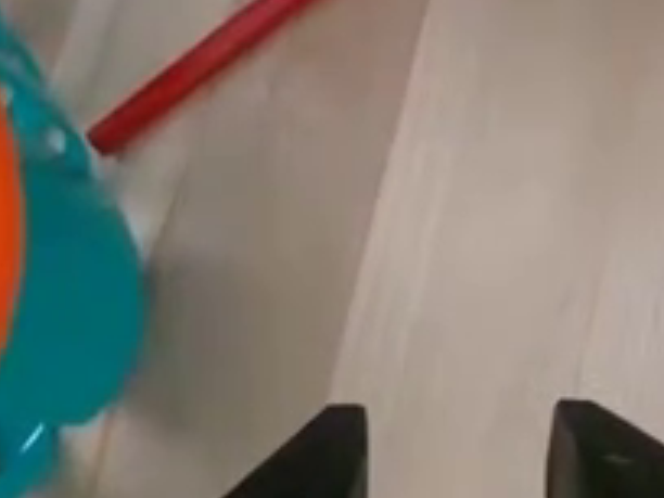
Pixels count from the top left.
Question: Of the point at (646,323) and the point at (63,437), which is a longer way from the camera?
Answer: point at (63,437)

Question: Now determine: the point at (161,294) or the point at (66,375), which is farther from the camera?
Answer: point at (161,294)

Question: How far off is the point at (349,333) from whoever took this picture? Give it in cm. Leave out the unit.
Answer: 20.4

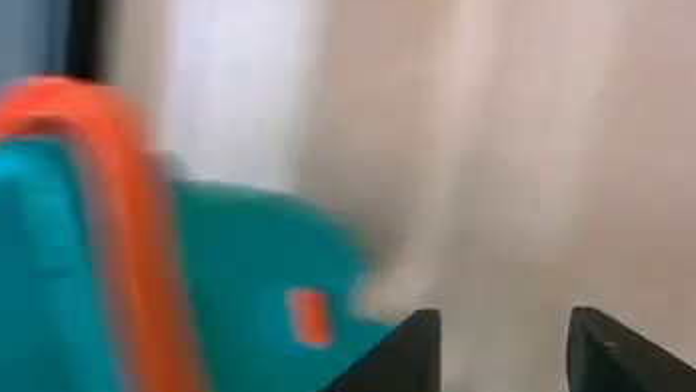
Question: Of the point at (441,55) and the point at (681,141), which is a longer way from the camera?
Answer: point at (441,55)

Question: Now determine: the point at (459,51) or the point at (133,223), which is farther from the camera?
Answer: point at (459,51)

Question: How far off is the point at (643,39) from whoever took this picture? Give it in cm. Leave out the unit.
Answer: 14.6

